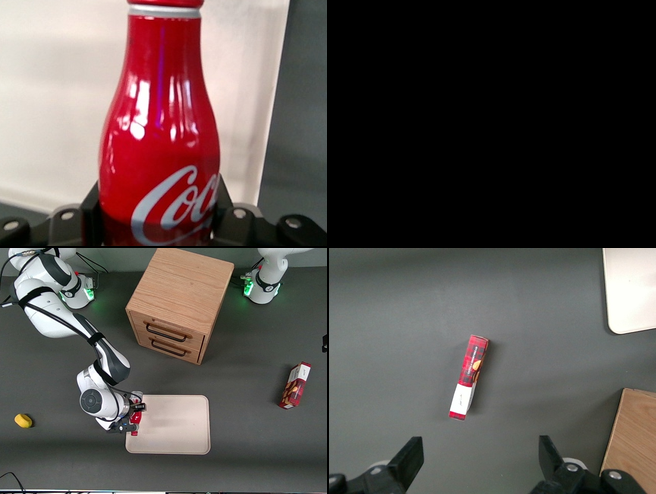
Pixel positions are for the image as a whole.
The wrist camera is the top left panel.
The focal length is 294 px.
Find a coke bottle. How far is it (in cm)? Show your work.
Pixel: (161, 125)
Opposite edges: (110, 108), (212, 108)
Span in pixels = 212 − 110 = 102 px
True span ≈ 3.9 cm
Depth = focal length × true span ÷ span in pixels = 294 × 3.9 ÷ 102 = 11.2 cm
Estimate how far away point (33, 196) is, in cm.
27.4
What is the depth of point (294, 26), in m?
0.197
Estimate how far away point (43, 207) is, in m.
0.275
